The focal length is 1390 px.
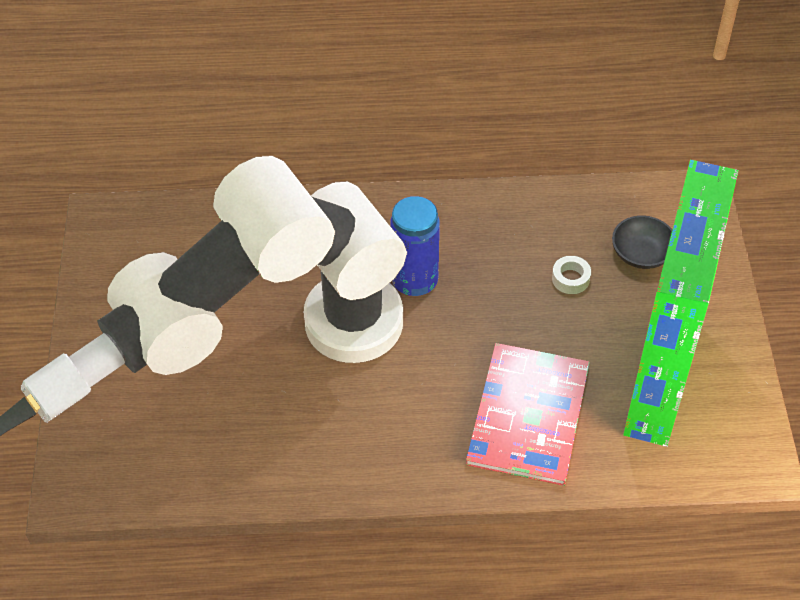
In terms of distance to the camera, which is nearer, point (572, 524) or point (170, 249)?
point (170, 249)

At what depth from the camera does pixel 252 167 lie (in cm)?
158.4

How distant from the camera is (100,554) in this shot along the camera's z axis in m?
2.397

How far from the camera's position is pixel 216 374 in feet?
5.942

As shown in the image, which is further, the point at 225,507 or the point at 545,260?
the point at 545,260

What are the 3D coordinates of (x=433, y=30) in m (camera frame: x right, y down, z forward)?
(0.077, -0.617, 3.175)

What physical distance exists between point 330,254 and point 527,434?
0.342 metres

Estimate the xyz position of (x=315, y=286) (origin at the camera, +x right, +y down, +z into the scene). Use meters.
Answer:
(-0.113, -0.018, 1.855)

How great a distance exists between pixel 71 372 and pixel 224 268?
209mm

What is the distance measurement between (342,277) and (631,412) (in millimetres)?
392

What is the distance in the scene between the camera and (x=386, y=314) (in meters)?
1.823

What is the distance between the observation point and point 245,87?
3071 mm

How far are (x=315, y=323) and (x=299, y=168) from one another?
3.796 ft

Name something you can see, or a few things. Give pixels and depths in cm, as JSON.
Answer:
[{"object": "box", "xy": [681, 301], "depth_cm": 150.8}]

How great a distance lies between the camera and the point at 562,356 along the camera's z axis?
71.22 inches

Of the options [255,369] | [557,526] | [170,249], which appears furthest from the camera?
[557,526]

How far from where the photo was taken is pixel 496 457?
1.720 meters

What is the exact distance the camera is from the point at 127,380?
1807mm
